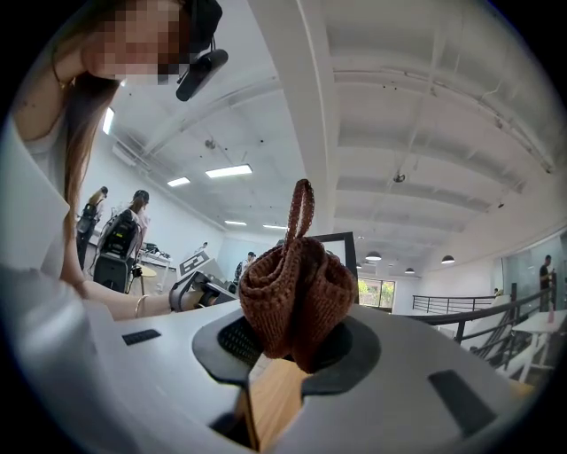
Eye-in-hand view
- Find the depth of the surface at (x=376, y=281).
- Close to 660.6 centimeters.
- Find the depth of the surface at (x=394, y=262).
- Close to 647.9 centimeters.
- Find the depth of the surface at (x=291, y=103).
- Close to 68.5 centimeters.
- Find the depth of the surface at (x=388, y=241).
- Close to 536.7 centimeters.
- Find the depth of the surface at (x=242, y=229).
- Close to 784.2 centimeters.
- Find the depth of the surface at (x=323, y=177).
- Close to 130.3 centimeters.
